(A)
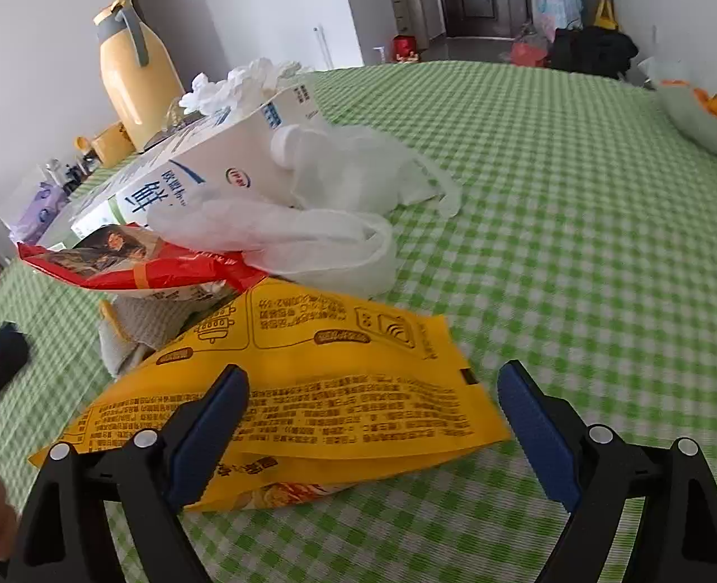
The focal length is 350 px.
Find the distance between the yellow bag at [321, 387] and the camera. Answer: ~4.7 in
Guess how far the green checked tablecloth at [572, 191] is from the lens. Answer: ~8.1 in
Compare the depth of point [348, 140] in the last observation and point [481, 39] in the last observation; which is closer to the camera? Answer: point [348, 140] in the last observation
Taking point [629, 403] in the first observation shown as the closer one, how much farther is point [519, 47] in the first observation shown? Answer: ~65.0 in
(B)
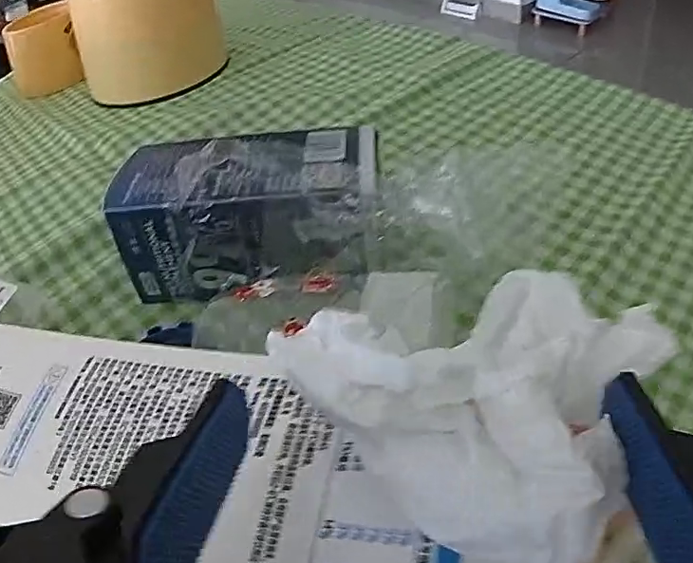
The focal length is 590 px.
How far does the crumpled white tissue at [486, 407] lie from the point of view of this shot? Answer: ~4.4 in
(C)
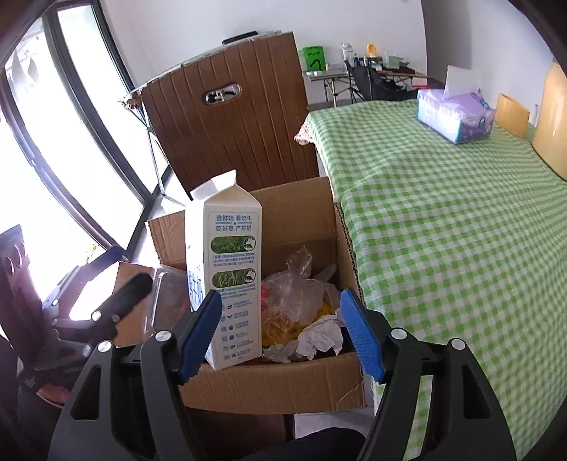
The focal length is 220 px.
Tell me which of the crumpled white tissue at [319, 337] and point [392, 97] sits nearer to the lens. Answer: the crumpled white tissue at [319, 337]
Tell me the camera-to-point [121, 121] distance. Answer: ~51.2 in
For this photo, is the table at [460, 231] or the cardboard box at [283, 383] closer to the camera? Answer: the table
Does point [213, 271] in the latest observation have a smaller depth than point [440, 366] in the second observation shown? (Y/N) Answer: N
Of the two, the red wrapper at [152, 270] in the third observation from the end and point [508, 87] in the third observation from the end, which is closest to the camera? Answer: the red wrapper at [152, 270] in the third observation from the end
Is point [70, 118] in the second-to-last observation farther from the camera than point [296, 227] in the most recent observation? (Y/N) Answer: Y
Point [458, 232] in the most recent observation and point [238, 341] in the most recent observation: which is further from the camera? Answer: point [238, 341] in the most recent observation
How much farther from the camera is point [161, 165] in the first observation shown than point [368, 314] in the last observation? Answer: 4.2 in
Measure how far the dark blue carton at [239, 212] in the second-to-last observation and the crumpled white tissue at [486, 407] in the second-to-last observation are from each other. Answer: ~7.1 in
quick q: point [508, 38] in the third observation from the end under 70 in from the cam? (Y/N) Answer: N
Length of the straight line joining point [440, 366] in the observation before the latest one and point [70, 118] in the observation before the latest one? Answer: ~19.1 in
